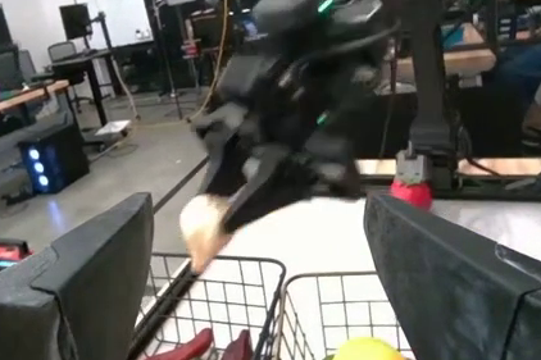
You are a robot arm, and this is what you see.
**Question:** how far left-right is the red chili located at 195,347 relative to the hand
A rough figure will do.
**Answer:** 4 centimetres to the left, more or less.

**Question:** How far to go forward till I'm level with the red chili located at 195,347? A rough figure will do.
**Answer:** About 27 centimetres, forward only.

**Question:** In the robot's wrist image, does the tool tip move up or down to aim at the red chili located at 195,347?
**Answer:** It's down.

